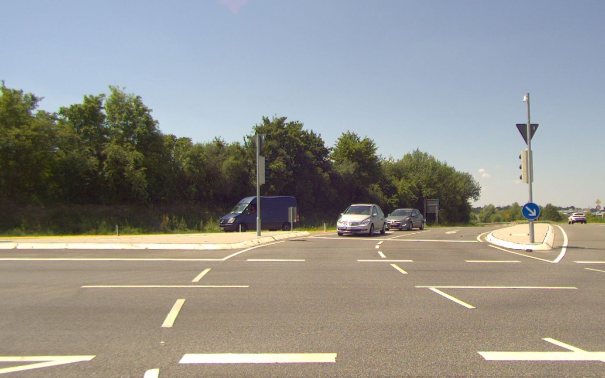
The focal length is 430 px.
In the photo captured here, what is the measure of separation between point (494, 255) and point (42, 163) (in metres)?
30.6

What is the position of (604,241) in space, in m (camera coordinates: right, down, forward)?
(11.29, 1.87, 15.17)

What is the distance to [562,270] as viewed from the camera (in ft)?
30.2

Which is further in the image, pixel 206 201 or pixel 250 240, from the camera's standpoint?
pixel 206 201

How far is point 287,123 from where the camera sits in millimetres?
47127

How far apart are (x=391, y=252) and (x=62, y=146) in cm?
2833

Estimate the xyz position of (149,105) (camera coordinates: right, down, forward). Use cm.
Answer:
(-1226, -645, 3600)

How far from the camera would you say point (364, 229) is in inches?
821

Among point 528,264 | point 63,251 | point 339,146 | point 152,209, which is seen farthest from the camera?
point 339,146

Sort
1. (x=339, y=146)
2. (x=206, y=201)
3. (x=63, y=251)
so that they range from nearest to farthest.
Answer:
(x=63, y=251)
(x=206, y=201)
(x=339, y=146)

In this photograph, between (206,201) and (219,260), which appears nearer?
(219,260)

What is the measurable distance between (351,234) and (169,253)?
939cm

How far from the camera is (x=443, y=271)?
8.92m

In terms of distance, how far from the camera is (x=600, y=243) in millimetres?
14413

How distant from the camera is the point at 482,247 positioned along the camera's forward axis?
13419 mm

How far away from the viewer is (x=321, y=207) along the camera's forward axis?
4775 cm

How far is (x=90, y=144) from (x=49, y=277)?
25490mm

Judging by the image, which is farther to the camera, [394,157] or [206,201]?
[394,157]

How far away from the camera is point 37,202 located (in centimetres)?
3023

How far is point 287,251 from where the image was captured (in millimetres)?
12458

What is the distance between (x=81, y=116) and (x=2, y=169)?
236 inches

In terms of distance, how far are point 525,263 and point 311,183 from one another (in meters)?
37.0

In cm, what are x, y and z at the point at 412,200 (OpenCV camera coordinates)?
(1748, 176, 6652)
